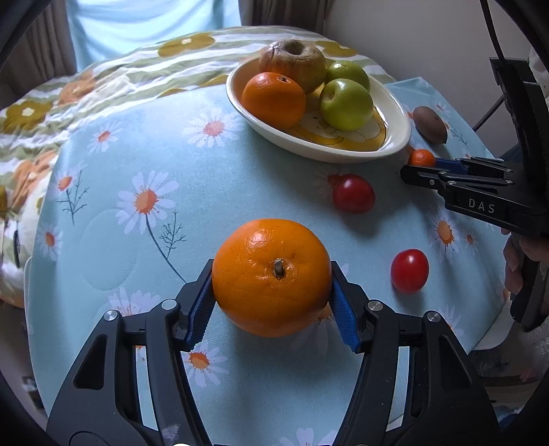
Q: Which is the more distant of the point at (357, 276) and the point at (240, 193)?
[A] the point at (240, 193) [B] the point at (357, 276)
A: A
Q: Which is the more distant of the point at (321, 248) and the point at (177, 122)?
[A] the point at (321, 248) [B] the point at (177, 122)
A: B
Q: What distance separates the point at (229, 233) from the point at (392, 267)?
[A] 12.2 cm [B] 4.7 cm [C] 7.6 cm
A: A
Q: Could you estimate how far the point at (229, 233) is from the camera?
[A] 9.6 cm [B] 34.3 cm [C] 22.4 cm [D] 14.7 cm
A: D
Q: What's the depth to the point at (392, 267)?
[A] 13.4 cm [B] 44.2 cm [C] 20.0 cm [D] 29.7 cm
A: A
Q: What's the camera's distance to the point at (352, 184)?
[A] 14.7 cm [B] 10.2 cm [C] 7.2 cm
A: A
